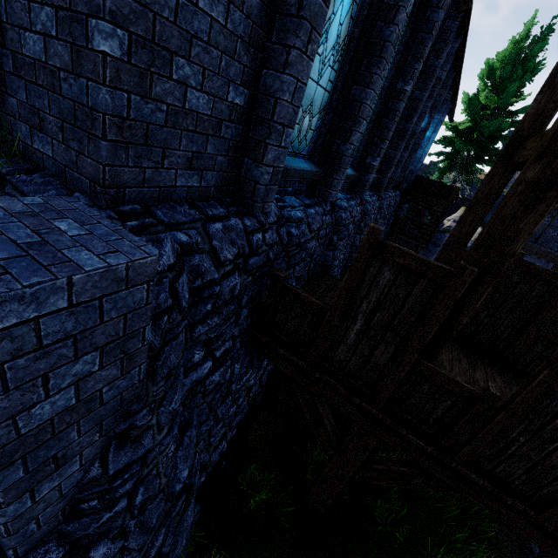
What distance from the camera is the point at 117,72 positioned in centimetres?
206

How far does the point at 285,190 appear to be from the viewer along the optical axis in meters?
5.17

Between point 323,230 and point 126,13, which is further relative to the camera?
point 323,230

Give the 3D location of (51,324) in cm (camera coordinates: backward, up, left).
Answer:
(-136, -22, 111)

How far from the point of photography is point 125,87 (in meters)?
2.15

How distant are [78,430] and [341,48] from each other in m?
6.05

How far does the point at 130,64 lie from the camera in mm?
2102

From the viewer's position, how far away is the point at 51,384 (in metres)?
1.52

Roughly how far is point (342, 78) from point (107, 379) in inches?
225

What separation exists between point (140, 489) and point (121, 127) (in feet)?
10.4

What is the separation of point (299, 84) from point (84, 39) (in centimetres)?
214

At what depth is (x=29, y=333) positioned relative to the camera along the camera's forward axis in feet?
4.23

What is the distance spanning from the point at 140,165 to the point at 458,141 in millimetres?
22625

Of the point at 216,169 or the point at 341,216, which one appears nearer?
the point at 216,169

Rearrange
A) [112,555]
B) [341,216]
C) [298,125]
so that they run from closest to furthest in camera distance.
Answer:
[112,555]
[298,125]
[341,216]

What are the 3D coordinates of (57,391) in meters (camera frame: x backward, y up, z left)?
(-1.58, -0.63, 1.25)

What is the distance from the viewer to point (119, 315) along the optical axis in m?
1.70

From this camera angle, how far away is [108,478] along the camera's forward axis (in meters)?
2.30

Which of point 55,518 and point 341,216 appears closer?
point 55,518

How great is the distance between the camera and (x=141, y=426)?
7.93 feet

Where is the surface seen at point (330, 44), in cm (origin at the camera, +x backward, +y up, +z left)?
(-430, 361, -79)

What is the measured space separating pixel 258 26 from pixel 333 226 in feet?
15.4

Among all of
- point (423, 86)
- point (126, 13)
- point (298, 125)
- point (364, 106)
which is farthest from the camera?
point (423, 86)
